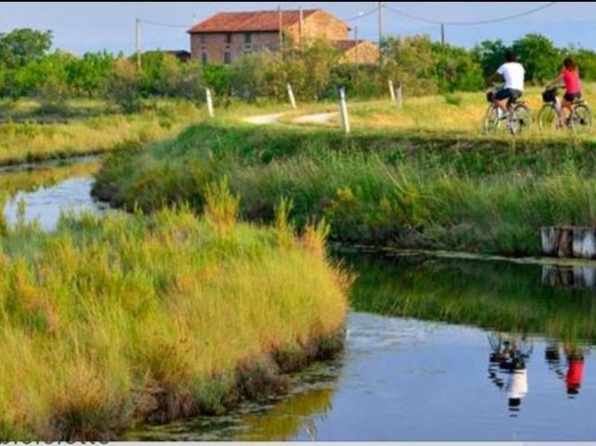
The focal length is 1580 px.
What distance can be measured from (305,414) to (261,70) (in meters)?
58.8

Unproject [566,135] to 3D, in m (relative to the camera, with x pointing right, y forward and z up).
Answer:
(4.90, 28.74, 1.59)

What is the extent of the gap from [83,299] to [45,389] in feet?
7.61

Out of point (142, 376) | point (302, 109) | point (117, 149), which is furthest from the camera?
point (302, 109)

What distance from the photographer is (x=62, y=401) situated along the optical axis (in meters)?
11.8

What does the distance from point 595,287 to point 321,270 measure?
18.2 ft

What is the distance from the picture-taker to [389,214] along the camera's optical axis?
26.9m

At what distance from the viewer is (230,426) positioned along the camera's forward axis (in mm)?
12998

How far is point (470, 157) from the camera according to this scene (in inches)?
1138

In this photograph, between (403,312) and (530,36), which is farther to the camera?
(530,36)

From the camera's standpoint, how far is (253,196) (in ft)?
98.0

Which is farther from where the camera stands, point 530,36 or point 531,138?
point 530,36

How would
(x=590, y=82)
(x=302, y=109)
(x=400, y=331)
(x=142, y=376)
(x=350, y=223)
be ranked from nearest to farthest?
1. (x=142, y=376)
2. (x=400, y=331)
3. (x=350, y=223)
4. (x=302, y=109)
5. (x=590, y=82)

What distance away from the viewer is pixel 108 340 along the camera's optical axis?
12971mm

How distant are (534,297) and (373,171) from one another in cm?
746

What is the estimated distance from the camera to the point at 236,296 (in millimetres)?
15381

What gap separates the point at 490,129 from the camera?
31092mm

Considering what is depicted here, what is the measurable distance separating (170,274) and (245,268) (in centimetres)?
88

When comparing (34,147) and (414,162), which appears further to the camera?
(34,147)

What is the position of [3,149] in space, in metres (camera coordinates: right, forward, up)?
(-9.54, 51.03, 2.38)

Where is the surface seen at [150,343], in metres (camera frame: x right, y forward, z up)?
(-1.24, 13.23, -1.01)

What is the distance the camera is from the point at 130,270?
1599cm

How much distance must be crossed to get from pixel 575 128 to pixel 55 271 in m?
16.8
